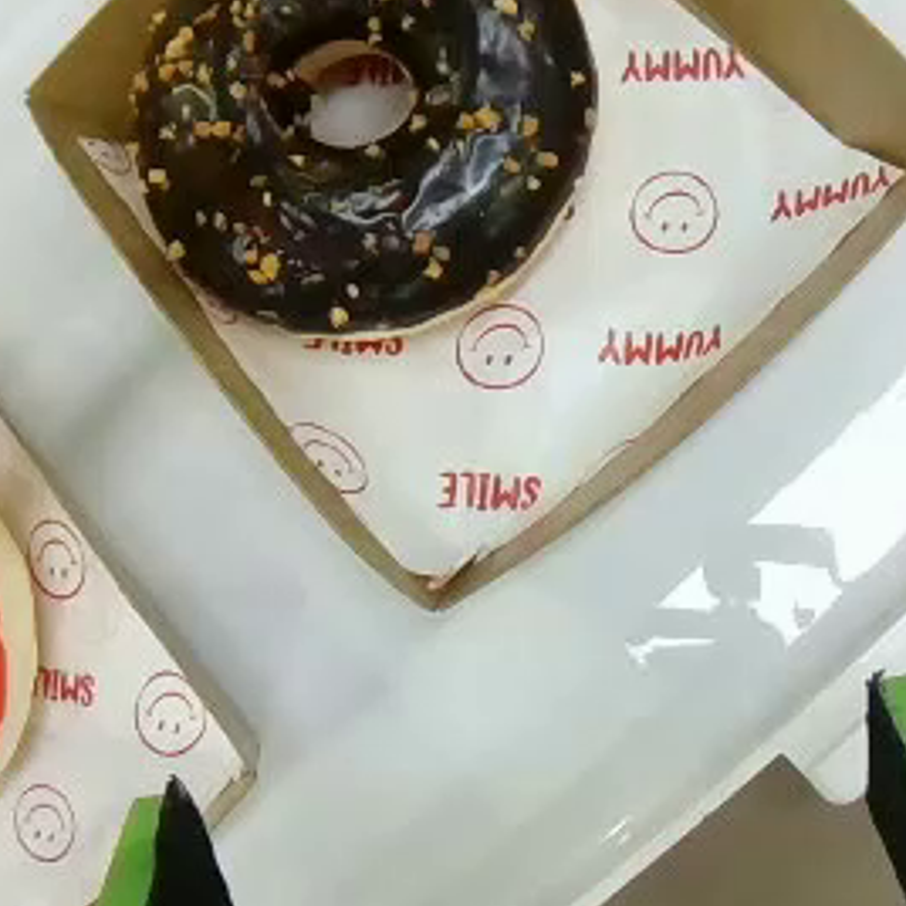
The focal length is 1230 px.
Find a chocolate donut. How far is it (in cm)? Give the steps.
Location: (309, 234)
Opposite edges: (138, 126), (593, 91)
Span in pixels = sqrt((593 - 138)**2 + (126 - 91)**2) = 456 px
Physical span ~ 8.9 cm
Depth = focal length * physical span / span in pixels = 1230 * 8.9 / 456 = 24.0 cm
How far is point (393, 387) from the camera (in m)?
0.250
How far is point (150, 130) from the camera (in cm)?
23.7
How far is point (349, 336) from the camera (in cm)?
25.0
